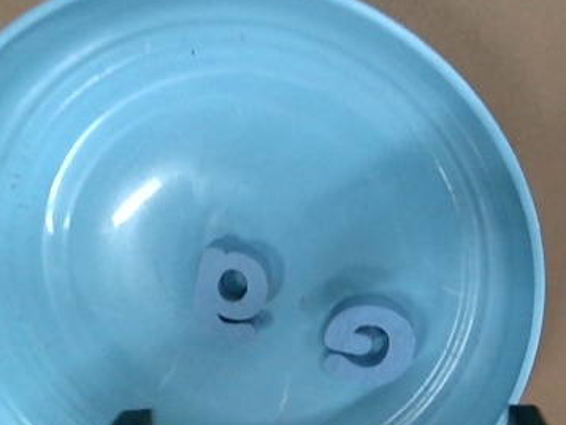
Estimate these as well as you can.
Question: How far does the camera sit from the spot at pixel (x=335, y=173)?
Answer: about 201 mm

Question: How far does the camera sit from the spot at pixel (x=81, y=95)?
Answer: about 203 mm

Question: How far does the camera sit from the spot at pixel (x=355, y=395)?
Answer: about 220 mm

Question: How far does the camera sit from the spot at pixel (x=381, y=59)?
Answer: about 176 mm

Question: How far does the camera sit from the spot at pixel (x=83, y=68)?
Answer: about 198 mm

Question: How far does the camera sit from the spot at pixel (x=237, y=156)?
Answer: about 205 mm

